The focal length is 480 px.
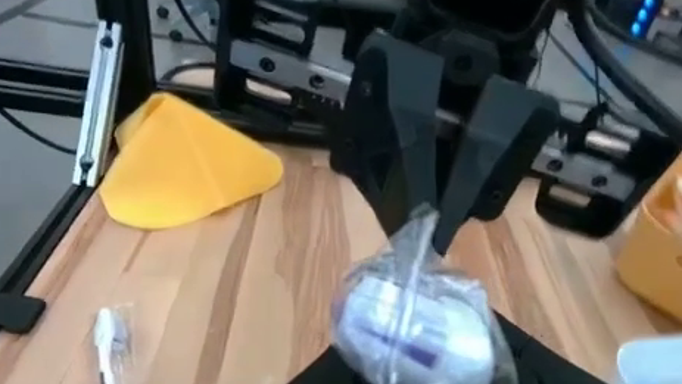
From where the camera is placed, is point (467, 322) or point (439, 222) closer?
point (467, 322)

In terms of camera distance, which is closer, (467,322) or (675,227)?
(467,322)

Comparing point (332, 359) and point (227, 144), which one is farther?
point (227, 144)

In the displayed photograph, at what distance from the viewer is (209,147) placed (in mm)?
434

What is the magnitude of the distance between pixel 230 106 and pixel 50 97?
40.6cm

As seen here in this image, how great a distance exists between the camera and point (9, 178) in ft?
5.72

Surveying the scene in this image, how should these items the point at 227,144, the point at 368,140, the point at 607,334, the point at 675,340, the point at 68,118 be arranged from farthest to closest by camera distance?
the point at 68,118
the point at 227,144
the point at 607,334
the point at 675,340
the point at 368,140

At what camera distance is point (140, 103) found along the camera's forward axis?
503mm

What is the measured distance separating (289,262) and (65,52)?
2.69m

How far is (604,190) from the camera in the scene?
0.19 metres

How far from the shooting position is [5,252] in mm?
1489

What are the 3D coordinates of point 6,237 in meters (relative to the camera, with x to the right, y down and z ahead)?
(-1.020, 0.142, 1.525)

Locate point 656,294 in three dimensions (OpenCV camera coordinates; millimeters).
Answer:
(281, 92, 401)

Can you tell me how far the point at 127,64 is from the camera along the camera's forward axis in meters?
0.48

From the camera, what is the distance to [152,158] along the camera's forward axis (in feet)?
1.40

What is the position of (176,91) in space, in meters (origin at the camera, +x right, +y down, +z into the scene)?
(-0.184, -0.111, 0.556)

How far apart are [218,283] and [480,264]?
23.0cm

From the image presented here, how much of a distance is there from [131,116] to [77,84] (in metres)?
0.15

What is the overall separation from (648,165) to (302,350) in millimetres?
246

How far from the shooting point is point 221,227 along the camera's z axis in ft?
1.40

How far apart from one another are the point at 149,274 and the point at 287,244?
4.38 inches

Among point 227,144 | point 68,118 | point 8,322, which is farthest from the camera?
point 68,118

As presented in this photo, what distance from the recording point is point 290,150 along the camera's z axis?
540 millimetres
